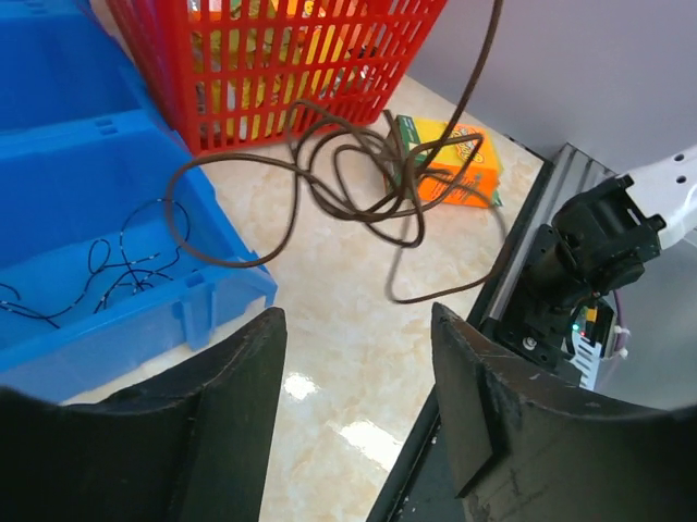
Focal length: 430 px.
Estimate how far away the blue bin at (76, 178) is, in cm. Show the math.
True span ≈ 18.1 cm
Edge pixels: (57, 125), (147, 359)
Span in pixels = √((147 - 57)² + (359 - 125)²) = 251 px
Distance from the camera = focal length · true span / span in pixels = 430 · 18.1 / 251 = 31.0 cm
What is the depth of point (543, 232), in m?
0.540
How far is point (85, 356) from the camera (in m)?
0.263
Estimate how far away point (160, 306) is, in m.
0.257
